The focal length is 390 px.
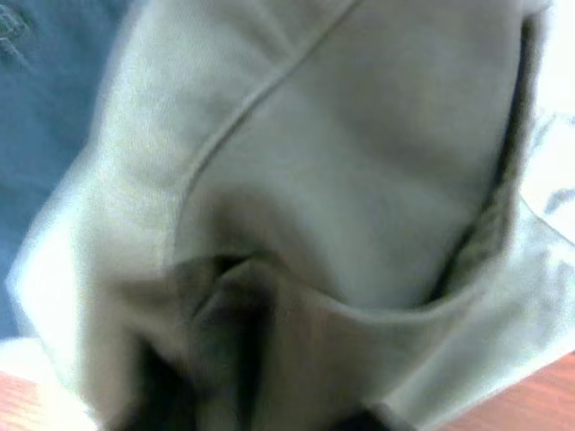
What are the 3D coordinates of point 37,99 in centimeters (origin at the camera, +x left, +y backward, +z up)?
(9.8, -14.5, 4.6)

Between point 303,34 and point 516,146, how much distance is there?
126 mm

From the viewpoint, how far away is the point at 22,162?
0.477 ft

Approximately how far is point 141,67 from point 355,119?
0.093 meters

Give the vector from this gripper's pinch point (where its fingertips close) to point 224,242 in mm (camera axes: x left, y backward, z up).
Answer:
(17, -62, 23)

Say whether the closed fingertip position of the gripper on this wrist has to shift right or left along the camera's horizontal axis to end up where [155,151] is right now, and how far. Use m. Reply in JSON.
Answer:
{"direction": "left", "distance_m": 0.043}

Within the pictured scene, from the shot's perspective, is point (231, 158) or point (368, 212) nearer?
point (231, 158)

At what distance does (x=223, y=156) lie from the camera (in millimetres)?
157

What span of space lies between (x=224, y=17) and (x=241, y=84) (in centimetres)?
2.7

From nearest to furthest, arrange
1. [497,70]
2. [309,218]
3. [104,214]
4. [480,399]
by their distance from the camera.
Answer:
[104,214] < [309,218] < [497,70] < [480,399]

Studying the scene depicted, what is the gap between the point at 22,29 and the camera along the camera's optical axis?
14.4cm

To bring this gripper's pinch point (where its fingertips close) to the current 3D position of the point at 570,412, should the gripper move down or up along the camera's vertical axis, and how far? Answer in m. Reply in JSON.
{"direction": "down", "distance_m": 0.083}

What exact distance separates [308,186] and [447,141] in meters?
0.076

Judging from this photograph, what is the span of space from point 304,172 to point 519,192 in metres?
0.125

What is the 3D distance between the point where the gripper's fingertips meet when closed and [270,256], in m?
0.070

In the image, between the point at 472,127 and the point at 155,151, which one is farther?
the point at 472,127

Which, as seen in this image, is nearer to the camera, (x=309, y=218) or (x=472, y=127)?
(x=309, y=218)

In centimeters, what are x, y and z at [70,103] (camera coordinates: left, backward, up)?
(8.6, -14.6, 4.4)

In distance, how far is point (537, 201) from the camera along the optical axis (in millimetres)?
221

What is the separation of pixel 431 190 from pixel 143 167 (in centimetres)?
13.6

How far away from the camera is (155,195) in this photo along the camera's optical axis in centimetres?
14.6

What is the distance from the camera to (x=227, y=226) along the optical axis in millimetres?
157

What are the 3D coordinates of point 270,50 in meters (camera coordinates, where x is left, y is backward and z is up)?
(0.008, -0.163, 0.069)

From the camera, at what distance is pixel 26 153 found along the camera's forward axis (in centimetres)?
14.5

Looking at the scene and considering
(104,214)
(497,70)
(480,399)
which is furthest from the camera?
(480,399)

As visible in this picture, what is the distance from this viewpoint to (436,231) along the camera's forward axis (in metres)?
0.201

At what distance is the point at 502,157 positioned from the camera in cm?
21.0
